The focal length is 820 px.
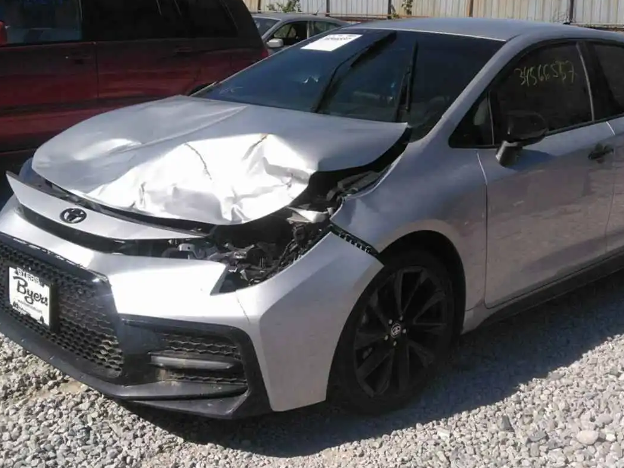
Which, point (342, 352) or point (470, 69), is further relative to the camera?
point (470, 69)

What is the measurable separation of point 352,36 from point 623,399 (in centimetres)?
234

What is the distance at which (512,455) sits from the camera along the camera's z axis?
3252mm

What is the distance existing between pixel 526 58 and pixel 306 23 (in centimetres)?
873

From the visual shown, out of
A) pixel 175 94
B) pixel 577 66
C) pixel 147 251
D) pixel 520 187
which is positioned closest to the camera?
pixel 147 251

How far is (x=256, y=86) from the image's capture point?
14.6 ft

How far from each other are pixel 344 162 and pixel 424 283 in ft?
2.03

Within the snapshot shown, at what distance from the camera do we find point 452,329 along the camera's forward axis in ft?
12.0

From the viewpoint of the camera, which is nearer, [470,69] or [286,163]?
[286,163]

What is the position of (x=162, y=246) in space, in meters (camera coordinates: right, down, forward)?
(-0.56, 0.04, 3.17)

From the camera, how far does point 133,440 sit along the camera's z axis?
337cm

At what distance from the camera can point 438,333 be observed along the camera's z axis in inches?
140

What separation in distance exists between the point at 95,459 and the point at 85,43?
14.2 feet

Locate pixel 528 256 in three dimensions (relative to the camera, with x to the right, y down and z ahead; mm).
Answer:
(1038, 107, 3907)

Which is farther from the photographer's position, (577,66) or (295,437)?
(577,66)

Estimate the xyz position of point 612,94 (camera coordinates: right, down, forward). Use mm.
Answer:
(1736, -799, 4578)

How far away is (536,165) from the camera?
3849 millimetres

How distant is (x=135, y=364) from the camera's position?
122 inches

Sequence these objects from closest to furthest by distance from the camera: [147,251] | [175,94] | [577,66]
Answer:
[147,251] < [577,66] < [175,94]

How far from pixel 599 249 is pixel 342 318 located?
1.99 metres

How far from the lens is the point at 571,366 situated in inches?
157

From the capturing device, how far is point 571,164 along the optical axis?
4.05m

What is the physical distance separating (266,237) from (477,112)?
1.27 metres
